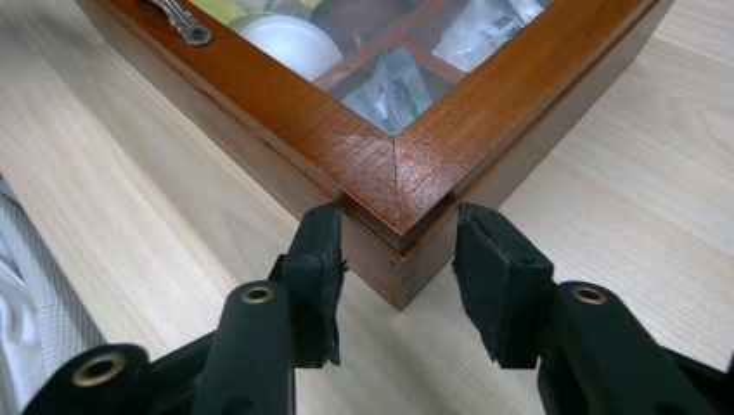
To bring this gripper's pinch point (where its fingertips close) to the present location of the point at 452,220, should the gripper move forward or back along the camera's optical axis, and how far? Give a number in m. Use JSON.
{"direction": "back", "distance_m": 0.018}

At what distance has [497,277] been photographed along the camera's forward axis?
7.2cm

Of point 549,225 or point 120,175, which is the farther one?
point 120,175

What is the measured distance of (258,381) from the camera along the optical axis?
0.049m

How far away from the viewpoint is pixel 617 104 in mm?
188

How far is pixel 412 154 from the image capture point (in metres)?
0.100

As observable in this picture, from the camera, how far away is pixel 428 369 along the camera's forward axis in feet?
0.428

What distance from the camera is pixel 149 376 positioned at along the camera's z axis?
5.7cm

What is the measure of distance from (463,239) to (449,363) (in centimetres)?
6.4

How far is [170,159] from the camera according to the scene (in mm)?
186

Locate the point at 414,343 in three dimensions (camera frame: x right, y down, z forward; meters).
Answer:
(0.017, 0.049, 0.135)

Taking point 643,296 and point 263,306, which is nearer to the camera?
point 263,306

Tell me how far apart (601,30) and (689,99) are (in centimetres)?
12.3

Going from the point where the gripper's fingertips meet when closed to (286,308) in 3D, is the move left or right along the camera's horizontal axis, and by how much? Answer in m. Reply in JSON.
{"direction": "left", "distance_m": 0.022}

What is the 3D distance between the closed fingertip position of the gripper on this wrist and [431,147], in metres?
0.027

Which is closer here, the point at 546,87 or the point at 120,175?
the point at 546,87

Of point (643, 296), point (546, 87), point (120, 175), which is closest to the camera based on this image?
point (546, 87)

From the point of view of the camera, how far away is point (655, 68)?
0.200 meters

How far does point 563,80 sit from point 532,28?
0.022 meters

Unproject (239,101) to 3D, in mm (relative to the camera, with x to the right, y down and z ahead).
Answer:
(-39, -33, 116)

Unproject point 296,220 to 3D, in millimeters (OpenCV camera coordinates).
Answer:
(-30, 6, 164)

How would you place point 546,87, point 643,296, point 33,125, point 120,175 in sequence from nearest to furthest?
point 546,87
point 643,296
point 120,175
point 33,125

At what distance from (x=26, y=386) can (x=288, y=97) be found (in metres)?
0.174

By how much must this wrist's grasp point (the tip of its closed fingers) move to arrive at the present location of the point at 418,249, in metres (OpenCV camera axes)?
(0.003, 0.003, -0.025)

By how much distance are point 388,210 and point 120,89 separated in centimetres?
21.0

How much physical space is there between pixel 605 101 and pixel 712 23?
0.096 meters

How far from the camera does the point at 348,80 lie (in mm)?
133
